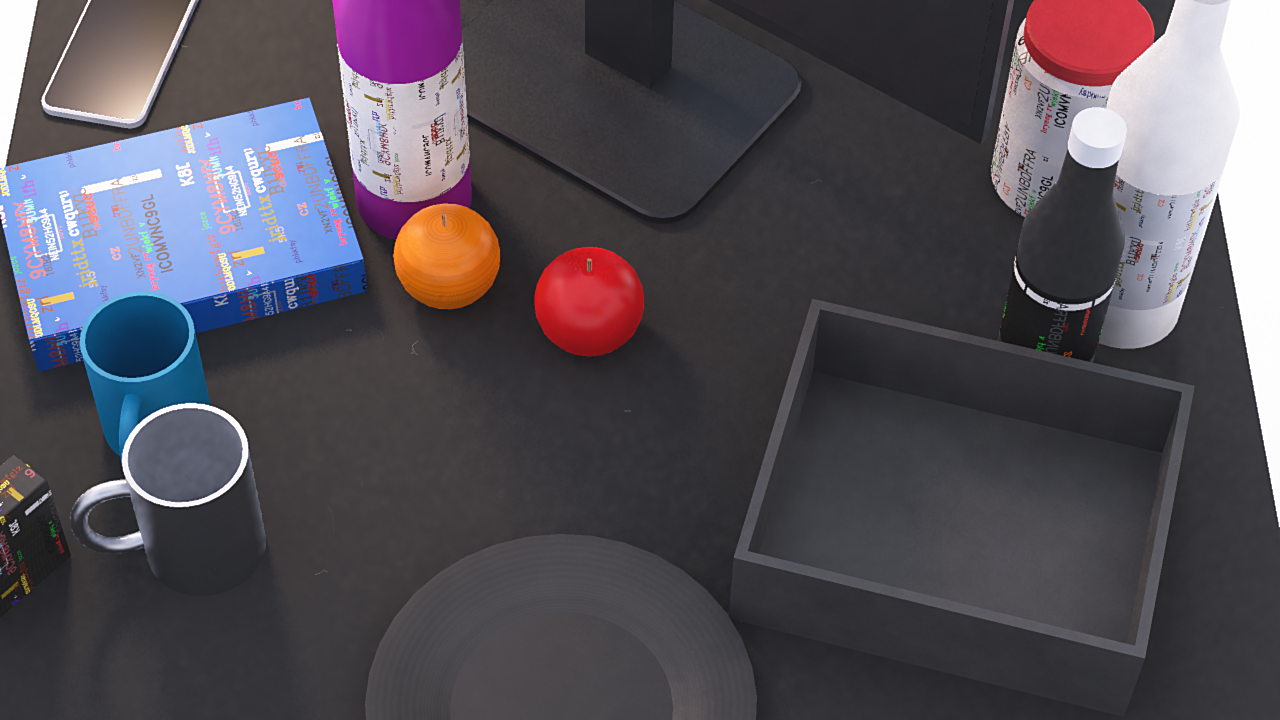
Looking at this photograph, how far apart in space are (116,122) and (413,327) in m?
0.266

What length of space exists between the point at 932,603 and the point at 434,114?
43.2 centimetres

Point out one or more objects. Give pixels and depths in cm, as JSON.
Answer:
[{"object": "mug", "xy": [137, 351], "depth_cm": 152.8}, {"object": "bin", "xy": [964, 506], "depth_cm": 150.6}]

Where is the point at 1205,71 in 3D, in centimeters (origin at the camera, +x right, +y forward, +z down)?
(31.8, 140.8, -16.2)

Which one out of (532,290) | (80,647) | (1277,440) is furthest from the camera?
(1277,440)

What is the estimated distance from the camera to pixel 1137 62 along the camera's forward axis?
1440 mm

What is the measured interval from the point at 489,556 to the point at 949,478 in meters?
0.284

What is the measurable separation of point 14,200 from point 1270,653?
2.712 ft

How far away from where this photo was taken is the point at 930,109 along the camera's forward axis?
151.3cm

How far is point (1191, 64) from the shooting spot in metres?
1.404

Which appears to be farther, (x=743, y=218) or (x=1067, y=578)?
(x=743, y=218)

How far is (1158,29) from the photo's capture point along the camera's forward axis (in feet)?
5.736

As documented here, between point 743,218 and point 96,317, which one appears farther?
point 743,218

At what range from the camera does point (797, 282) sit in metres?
1.610

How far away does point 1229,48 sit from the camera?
2.614 metres

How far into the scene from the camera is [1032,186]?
1.612 m

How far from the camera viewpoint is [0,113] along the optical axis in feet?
8.317

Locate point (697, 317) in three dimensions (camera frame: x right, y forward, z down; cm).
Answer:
(3.7, 159.2, -2.7)
